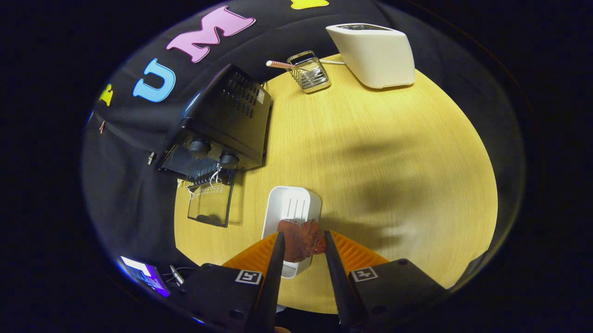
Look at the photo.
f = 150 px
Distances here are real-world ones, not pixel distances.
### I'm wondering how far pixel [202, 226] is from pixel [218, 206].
156 millimetres

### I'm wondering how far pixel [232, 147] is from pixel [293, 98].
247 millimetres

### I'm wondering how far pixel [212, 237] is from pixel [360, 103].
545 millimetres

